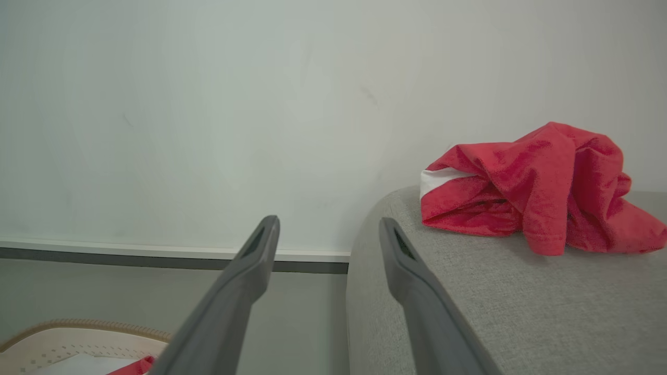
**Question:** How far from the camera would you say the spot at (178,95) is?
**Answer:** Roughly 422 mm.

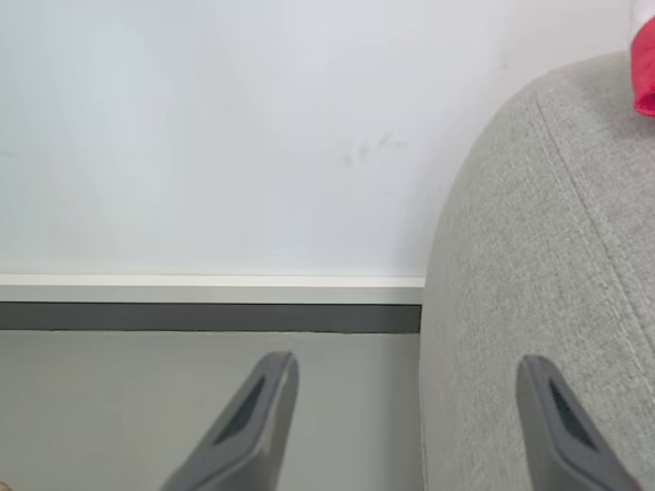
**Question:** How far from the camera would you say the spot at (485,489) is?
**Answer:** Roughly 165 mm.

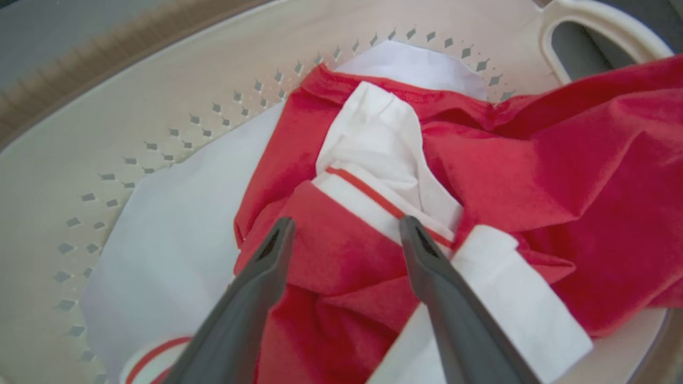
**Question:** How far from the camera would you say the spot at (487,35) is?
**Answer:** Roughly 151 mm.

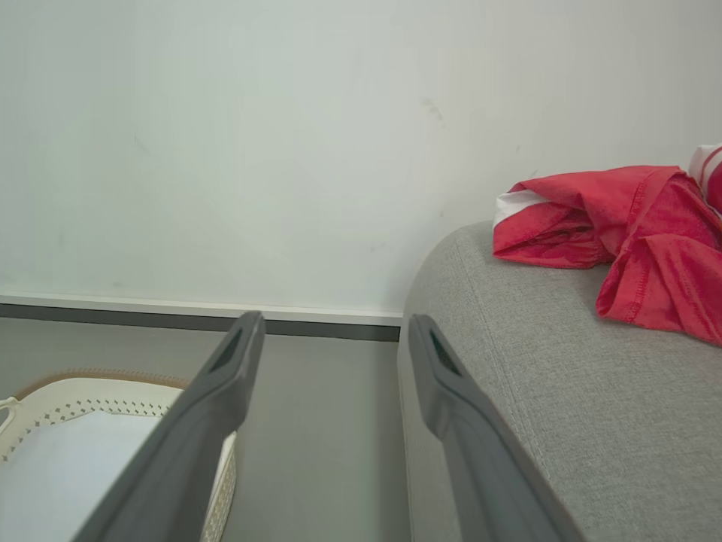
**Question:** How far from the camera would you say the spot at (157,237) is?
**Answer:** Roughly 627 mm.

